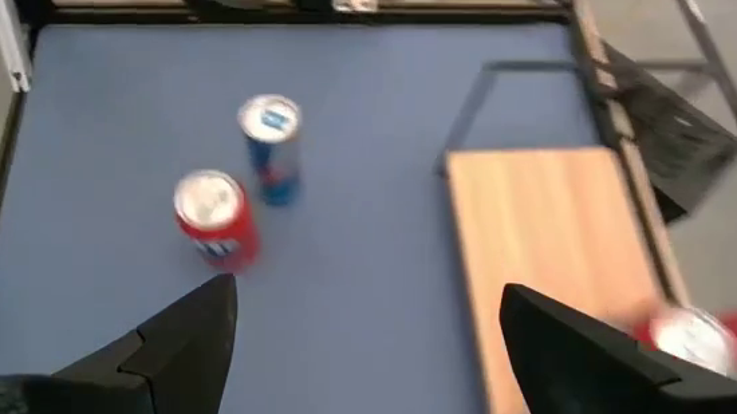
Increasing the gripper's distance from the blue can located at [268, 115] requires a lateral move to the right.
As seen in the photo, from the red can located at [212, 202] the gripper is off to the right.
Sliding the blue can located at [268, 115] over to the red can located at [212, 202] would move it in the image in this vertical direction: down.
